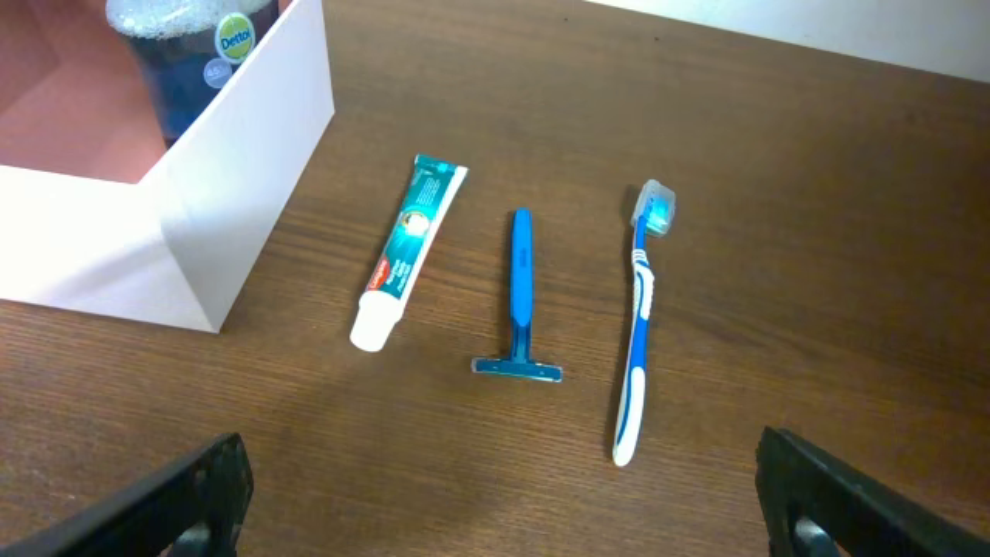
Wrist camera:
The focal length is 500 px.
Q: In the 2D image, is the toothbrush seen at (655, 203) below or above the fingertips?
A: Above.
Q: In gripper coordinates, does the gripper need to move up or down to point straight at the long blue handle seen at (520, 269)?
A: Down.
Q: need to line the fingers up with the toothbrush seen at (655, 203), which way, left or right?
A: Right.
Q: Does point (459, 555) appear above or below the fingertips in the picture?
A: Below.
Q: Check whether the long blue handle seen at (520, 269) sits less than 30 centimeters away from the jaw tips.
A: Yes.
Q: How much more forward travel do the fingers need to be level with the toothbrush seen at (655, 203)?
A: Approx. 24.0 centimeters.
